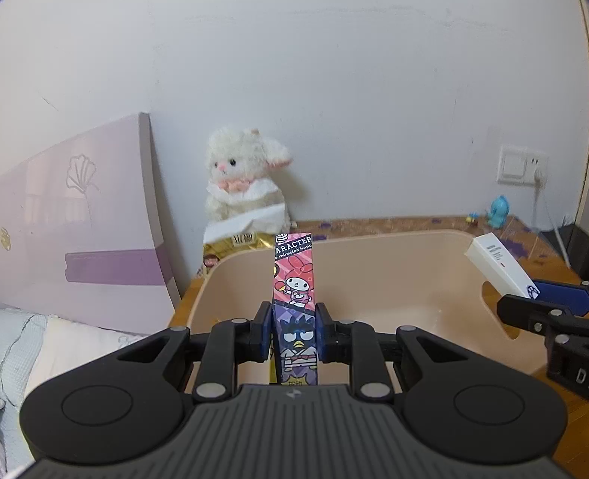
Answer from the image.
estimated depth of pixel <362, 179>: 57 cm
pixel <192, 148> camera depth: 55 cm
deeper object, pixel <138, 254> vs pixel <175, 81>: pixel <138, 254>
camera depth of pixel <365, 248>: 30 cm
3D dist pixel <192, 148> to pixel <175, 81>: 16 cm
